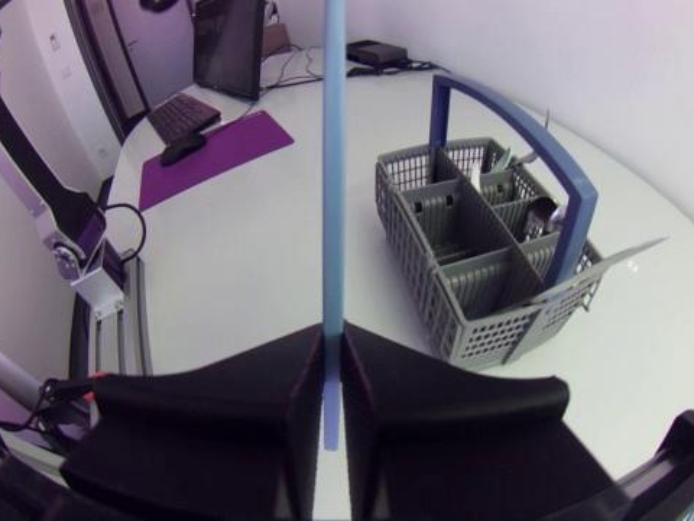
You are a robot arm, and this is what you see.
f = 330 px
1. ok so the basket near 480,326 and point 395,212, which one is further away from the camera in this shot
point 395,212
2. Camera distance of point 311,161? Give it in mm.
579 mm
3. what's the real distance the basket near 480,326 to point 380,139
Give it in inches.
18.8 in
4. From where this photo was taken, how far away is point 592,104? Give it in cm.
49.5 cm
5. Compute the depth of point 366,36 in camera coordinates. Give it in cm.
111.4 cm
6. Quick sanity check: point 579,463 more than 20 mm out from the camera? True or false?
true
